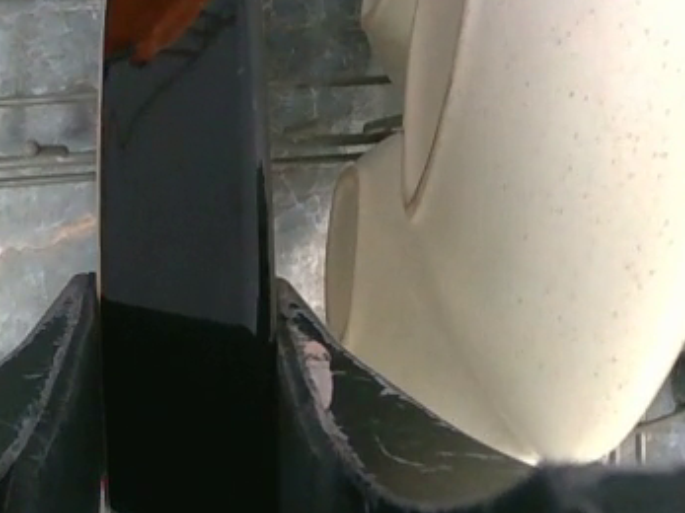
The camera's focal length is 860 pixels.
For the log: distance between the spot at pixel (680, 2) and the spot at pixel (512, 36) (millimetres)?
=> 25 millimetres
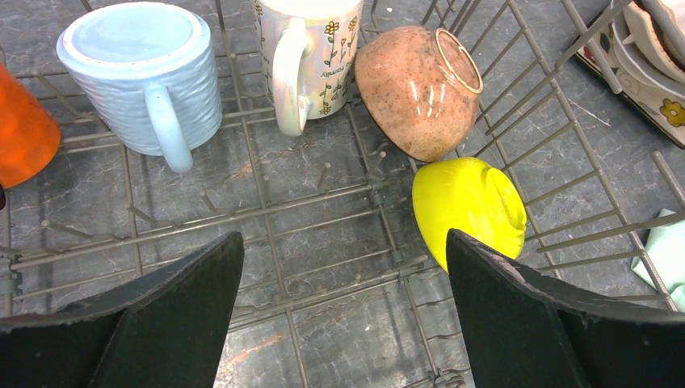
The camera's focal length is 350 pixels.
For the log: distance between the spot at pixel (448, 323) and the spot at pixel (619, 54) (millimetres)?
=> 423 millimetres
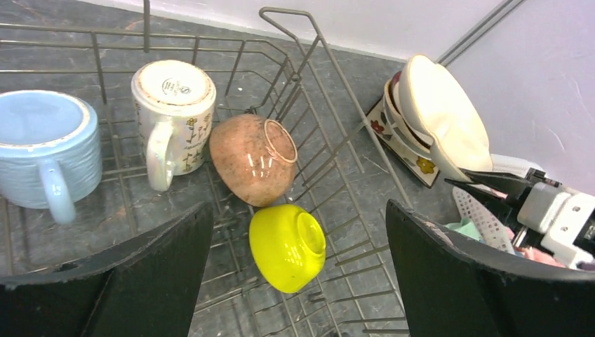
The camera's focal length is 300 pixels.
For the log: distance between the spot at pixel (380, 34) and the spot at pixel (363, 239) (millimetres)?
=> 535 millimetres
